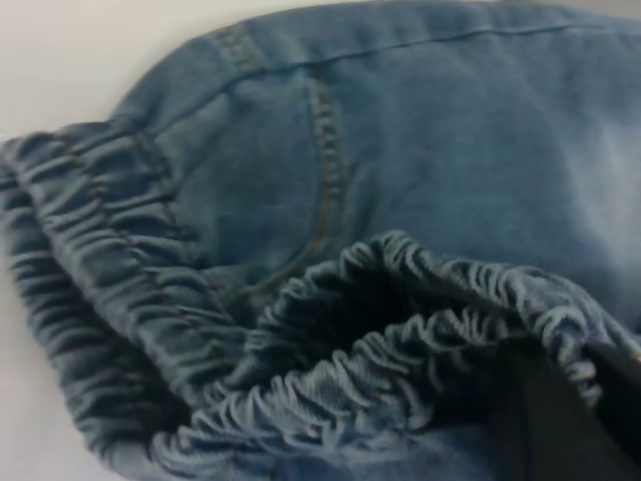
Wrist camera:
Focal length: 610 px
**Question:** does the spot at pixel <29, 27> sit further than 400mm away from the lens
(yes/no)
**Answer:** No

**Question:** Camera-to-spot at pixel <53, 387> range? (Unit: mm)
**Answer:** Around 196mm

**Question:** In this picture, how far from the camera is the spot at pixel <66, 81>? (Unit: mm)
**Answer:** Around 221mm

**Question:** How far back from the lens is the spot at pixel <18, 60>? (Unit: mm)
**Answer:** Around 214mm

